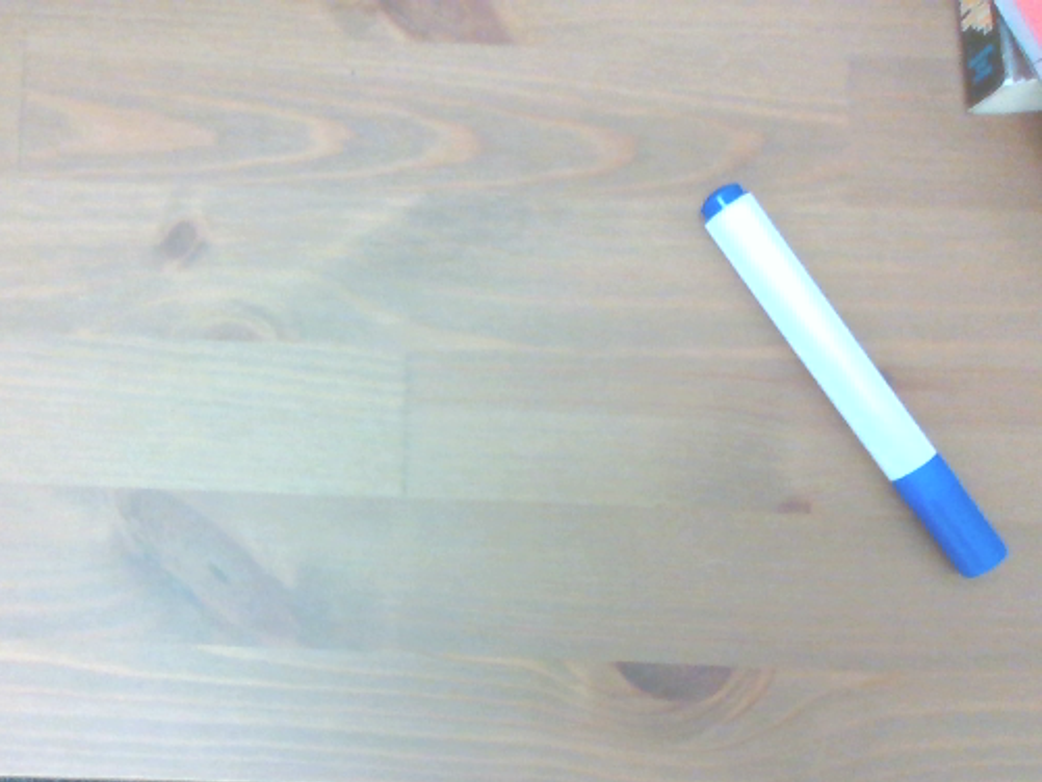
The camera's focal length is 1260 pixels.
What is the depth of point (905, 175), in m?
0.373
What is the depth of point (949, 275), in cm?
37.2
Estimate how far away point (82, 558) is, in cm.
37.2
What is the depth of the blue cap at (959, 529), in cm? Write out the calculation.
True size ≈ 3.4 cm
Opposite edges: (917, 470), (987, 568)
Size in the image = sqrt((987 - 917)^2 + (568 - 470)^2) = 120 px
Depth = focal length * true size / size in the image = 1260 * 3.4 / 120 = 35.7 cm
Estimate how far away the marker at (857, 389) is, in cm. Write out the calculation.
True size ≈ 13.1 cm
Opposite edges: (714, 192), (988, 569)
Size in the image = sqrt((988 - 714)^2 + (569 - 192)^2) = 466 px
Depth = focal length * true size / size in the image = 1260 * 13.1 / 466 = 35.4 cm
